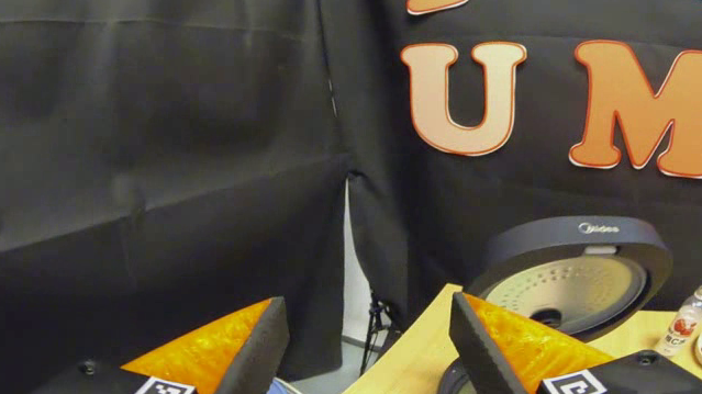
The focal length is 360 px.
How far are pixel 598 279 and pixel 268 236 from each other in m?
0.729

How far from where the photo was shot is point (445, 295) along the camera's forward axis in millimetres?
768

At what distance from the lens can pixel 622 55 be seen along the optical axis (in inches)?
20.07

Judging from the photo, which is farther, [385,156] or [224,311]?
[385,156]

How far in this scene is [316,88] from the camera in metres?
0.982

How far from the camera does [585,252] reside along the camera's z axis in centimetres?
24.4

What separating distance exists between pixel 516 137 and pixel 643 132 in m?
0.306

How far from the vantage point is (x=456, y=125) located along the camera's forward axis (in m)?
0.841

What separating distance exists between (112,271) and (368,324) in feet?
3.256

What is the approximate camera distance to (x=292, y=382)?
4.541ft

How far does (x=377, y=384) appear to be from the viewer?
1.672 feet

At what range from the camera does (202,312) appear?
2.306 ft

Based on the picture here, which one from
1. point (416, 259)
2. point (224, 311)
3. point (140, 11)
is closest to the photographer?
point (140, 11)

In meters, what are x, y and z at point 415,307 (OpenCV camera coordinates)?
(0.233, 0.473, 1.231)

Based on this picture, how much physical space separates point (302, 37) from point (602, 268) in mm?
958

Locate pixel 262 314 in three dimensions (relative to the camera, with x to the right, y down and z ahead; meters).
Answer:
(-0.037, 0.057, 0.137)

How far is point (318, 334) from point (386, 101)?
0.947 metres

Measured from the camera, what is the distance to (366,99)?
1.004 metres

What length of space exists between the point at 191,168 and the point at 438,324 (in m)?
0.613

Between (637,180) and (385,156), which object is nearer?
(637,180)

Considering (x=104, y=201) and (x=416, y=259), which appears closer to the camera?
(x=104, y=201)

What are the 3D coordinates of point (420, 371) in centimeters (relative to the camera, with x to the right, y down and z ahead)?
(11.5, 35.1, 53.5)

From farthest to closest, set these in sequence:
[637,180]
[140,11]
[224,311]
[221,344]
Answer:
[224,311] > [637,180] > [140,11] > [221,344]
